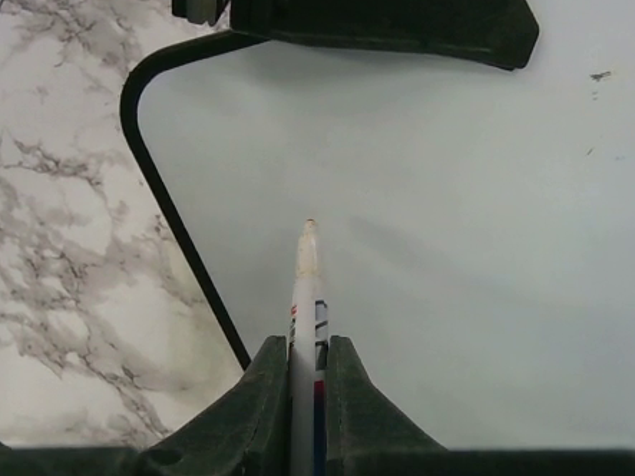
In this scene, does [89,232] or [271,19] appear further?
[89,232]

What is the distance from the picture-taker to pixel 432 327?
0.239 m

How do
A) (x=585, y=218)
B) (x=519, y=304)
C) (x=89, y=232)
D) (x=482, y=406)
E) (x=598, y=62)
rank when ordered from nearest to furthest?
(x=598, y=62) < (x=585, y=218) < (x=519, y=304) < (x=482, y=406) < (x=89, y=232)

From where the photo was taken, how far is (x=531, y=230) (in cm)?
20.7

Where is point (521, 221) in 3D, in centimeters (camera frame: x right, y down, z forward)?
(7.5, -0.6, 20.6)

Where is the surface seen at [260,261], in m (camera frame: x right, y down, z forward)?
(-0.023, 0.010, 0.229)

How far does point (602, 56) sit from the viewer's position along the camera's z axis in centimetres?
17.0

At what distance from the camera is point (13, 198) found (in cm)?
49.2

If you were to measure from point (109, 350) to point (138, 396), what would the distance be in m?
0.044

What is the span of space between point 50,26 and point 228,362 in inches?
13.50

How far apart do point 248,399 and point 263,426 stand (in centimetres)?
1.2

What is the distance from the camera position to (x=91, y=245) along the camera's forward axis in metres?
0.460

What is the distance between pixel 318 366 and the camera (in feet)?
0.427

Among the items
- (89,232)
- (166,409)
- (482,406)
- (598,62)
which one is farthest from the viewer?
(89,232)

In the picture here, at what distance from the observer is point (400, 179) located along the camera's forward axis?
202 millimetres

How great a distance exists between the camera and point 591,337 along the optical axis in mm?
233

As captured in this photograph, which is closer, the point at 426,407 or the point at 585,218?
the point at 585,218

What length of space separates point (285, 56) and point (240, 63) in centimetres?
1.5

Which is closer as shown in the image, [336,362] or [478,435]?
[336,362]

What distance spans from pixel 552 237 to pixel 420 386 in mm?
93

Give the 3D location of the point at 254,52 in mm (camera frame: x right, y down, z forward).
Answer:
(-20, -58, 181)

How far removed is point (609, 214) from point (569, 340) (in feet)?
0.208

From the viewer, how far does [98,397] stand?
1.420 ft
